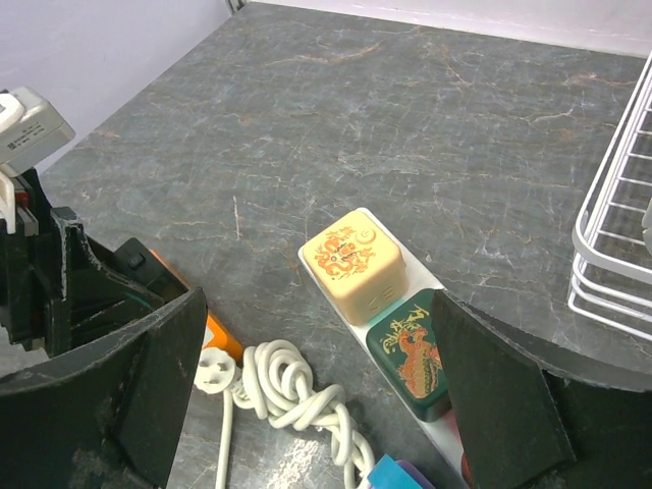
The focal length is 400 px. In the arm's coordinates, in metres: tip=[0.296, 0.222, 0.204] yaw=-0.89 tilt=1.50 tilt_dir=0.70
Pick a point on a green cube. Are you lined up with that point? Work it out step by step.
Green cube: at (401, 343)
Spot straight below the gripper: (384, 418)
Gap right in the image ≈ 0.024 m
Gap up in the image ≈ 0.020 m
Image right, in the arm's axes = (cos(yaw), sin(yaw)) = (cos(-0.89), sin(-0.89)) = (0.629, -0.777)
Image up, in the arm's axes = (-sin(yaw), cos(yaw)) = (0.777, 0.629)
Move = gap right · image right + gap up · image up = 0.024 · (0.629, -0.777) + 0.020 · (0.777, 0.629) = (0.031, -0.006) m
Goal = tip + move = (0.296, 0.222) + (0.031, -0.006) = (0.327, 0.216) m
Distance to move = √(0.031² + (-0.006)²) = 0.032 m
Lined up (within 0.02 m)? 0.032 ≥ 0.02, so no
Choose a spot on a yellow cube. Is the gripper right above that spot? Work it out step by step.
Yellow cube: at (351, 257)
Spot straight below the gripper: (384, 418)
Gap right in the image ≈ -0.003 m
Gap up in the image ≈ 0.085 m
Image right, in the arm's axes = (cos(yaw), sin(yaw)) = (cos(-0.89), sin(-0.89)) = (0.629, -0.777)
Image up, in the arm's axes = (-sin(yaw), cos(yaw)) = (0.777, 0.629)
Move = gap right · image right + gap up · image up = -0.003 · (0.629, -0.777) + 0.085 · (0.777, 0.629) = (0.064, 0.056) m
Goal = tip + move = (0.296, 0.222) + (0.064, 0.056) = (0.360, 0.278) m
Distance to move = √(0.064² + 0.056²) = 0.085 m
Lined up (within 0.02 m)? 0.085 ≥ 0.02, so no
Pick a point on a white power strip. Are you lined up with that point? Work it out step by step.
White power strip: at (442, 433)
Spot straight below the gripper: (384, 418)
Gap right in the image ≈ 0.040 m
Gap up in the image ≈ -0.019 m
Image right, in the arm's axes = (cos(yaw), sin(yaw)) = (cos(-0.89), sin(-0.89)) = (0.629, -0.777)
Image up, in the arm's axes = (-sin(yaw), cos(yaw)) = (0.777, 0.629)
Move = gap right · image right + gap up · image up = 0.040 · (0.629, -0.777) + (-0.019) · (0.777, 0.629) = (0.010, -0.043) m
Goal = tip + move = (0.296, 0.222) + (0.010, -0.043) = (0.306, 0.179) m
Distance to move = √(0.010² + (-0.043)²) = 0.044 m
Lined up (within 0.02 m)? 0.044 ≥ 0.02, so no
